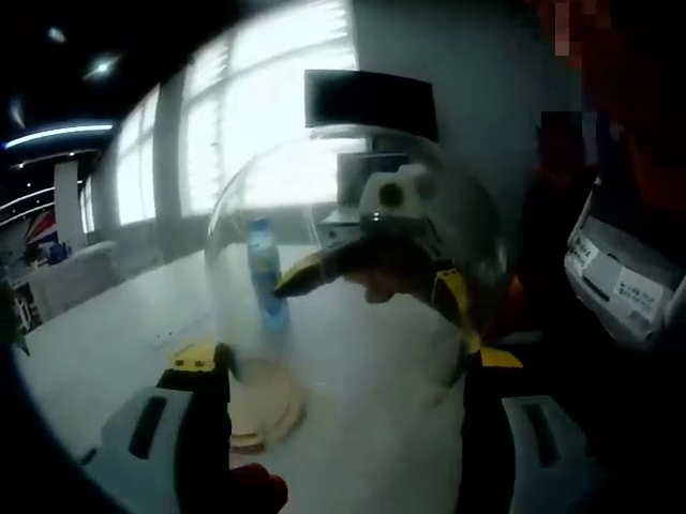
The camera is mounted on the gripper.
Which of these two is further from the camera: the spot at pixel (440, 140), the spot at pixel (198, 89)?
The spot at pixel (198, 89)

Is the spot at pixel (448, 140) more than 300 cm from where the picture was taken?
No

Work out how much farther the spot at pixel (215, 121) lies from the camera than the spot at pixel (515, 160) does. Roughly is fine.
53 cm

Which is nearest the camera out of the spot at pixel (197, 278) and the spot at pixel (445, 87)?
The spot at pixel (197, 278)

